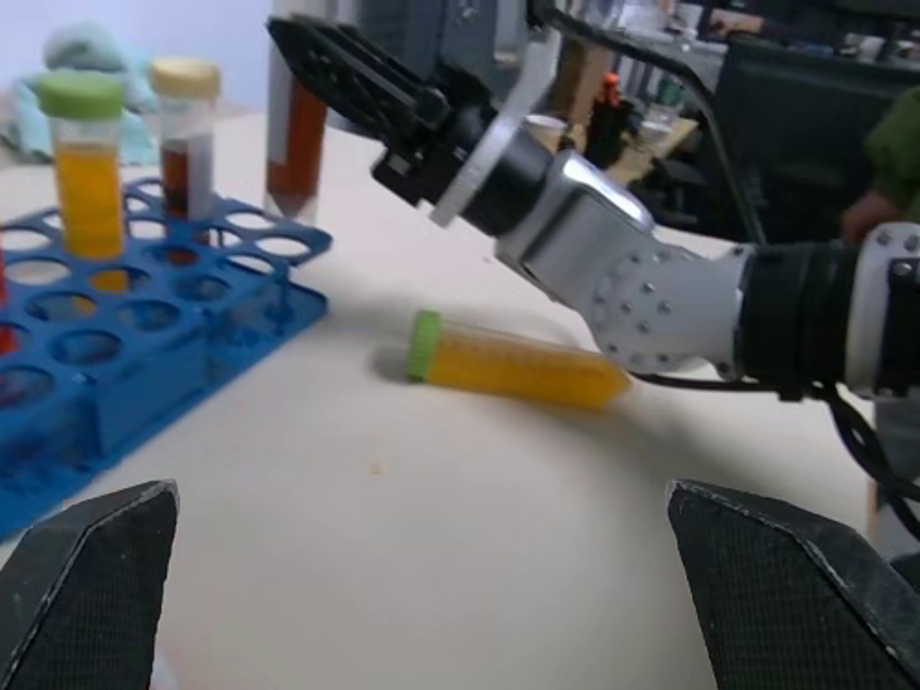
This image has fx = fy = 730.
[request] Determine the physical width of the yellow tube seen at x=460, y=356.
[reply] I'd put it at 0.030 m.
